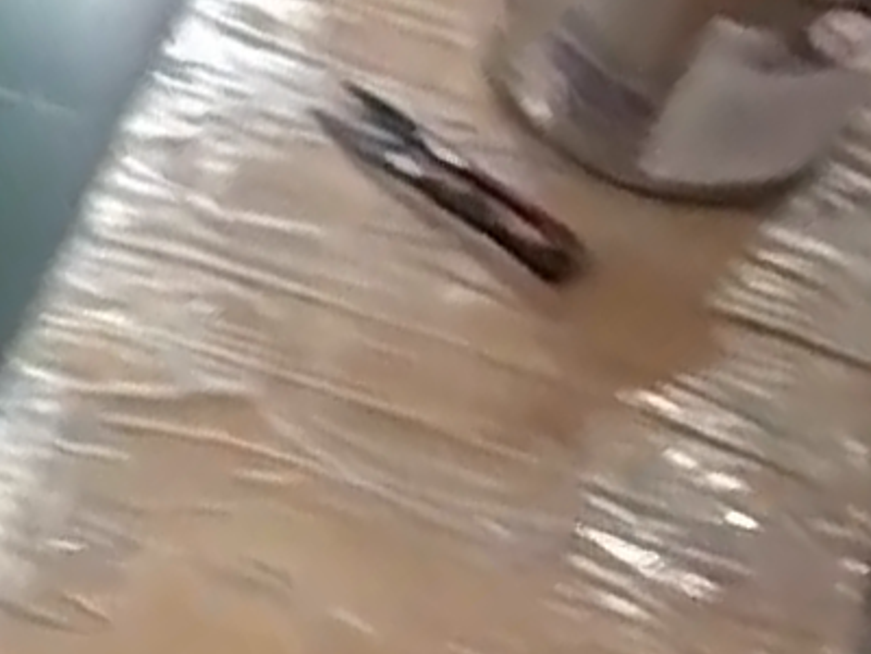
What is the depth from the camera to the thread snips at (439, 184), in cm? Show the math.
Edge pixels: (315, 108), (573, 278)
Physical size parallel to the image plane ≈ 10.3 cm
Apparent size = √((573 − 315)² + (278 − 108)²) = 309 px
Focal length ≈ 1660 px
Depth = focal length × physical size ÷ apparent size = 1660 × 10.3 ÷ 309 = 55.3 cm
